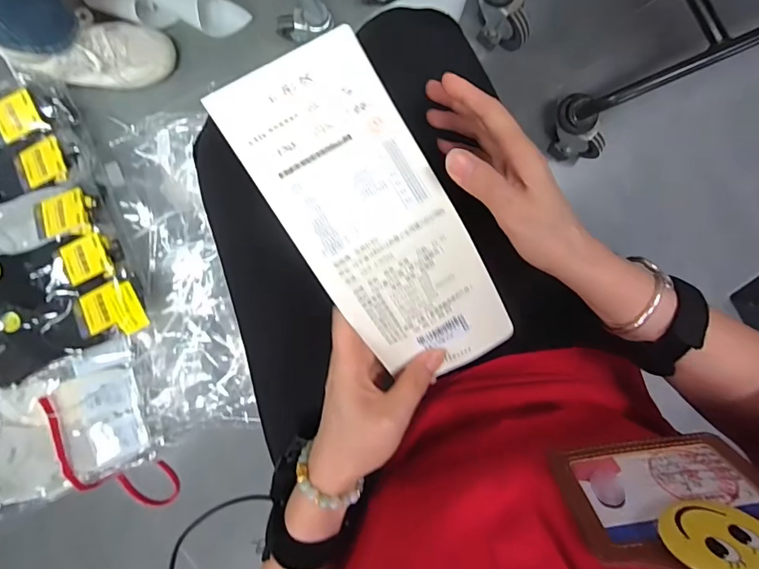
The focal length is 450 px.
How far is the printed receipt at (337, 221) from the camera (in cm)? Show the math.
Edge pixels: (274, 60), (452, 371)
True size: about 21.5 cm
Size in pixels = sqrt((452 - 274)^2 + (371 - 60)^2) = 358 px
Depth = focal length * true size / size in pixels = 450 * 21.5 / 358 = 27.0 cm
